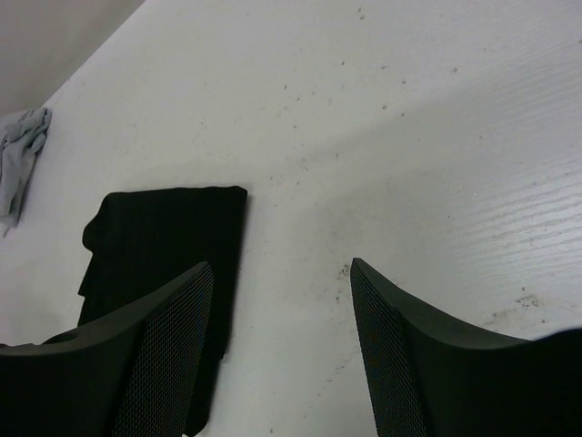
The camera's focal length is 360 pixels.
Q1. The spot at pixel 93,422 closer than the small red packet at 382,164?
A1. I can't tell, because I don't see any small red packet.

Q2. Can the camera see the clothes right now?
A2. yes

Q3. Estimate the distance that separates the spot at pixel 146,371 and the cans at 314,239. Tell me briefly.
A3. I can't spot any cans.

